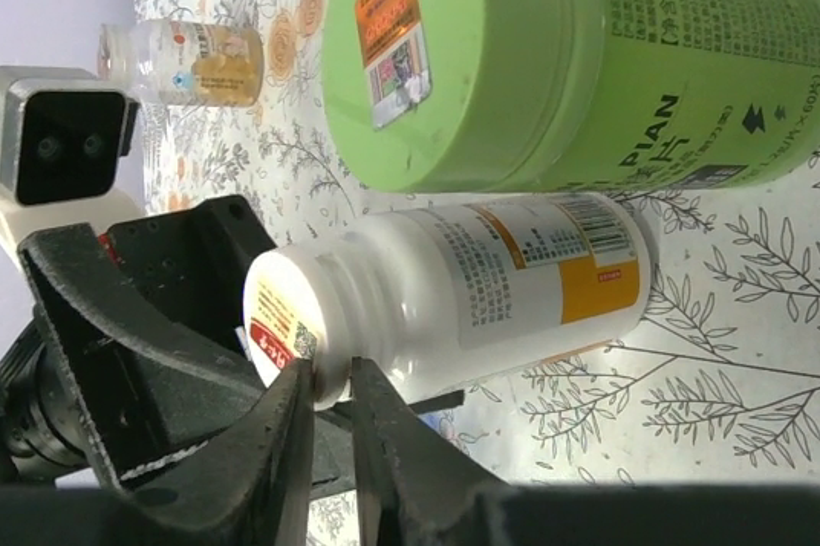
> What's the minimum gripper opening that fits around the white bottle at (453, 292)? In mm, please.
45 millimetres
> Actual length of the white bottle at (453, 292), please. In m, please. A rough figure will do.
0.11 metres
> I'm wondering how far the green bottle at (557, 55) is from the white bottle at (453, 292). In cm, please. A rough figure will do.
7 centimetres
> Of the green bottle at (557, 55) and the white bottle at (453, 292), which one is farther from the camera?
the white bottle
